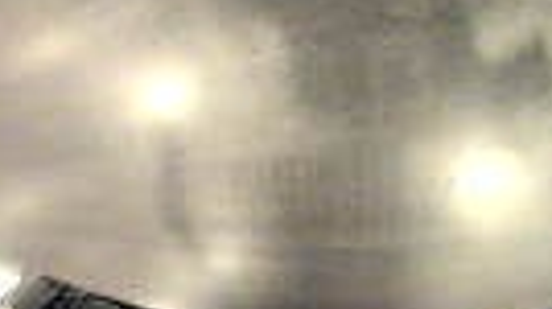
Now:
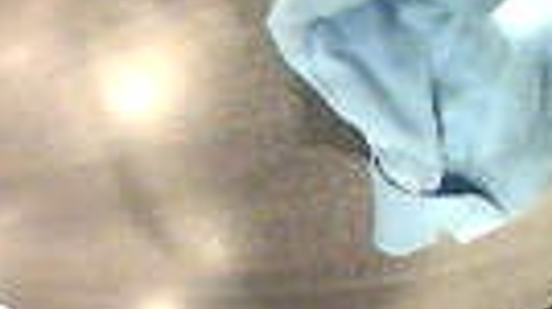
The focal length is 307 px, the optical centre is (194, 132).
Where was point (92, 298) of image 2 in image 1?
[99, 249]
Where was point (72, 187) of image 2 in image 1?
[102, 126]
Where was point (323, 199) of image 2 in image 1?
[333, 149]
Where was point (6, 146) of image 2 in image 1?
[47, 84]
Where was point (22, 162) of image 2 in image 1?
[60, 101]
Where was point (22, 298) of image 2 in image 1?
[30, 250]
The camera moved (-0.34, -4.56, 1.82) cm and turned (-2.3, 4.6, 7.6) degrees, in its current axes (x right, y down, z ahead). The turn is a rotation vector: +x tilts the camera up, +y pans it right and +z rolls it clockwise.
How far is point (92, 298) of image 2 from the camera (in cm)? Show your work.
In image 1: (99, 249)
Lens distortion: too large to triangulate
Estimated depth ~ 28.7 cm
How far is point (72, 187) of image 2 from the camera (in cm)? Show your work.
In image 1: (102, 126)
Lens distortion: too large to triangulate
Estimated depth ~ 22.4 cm
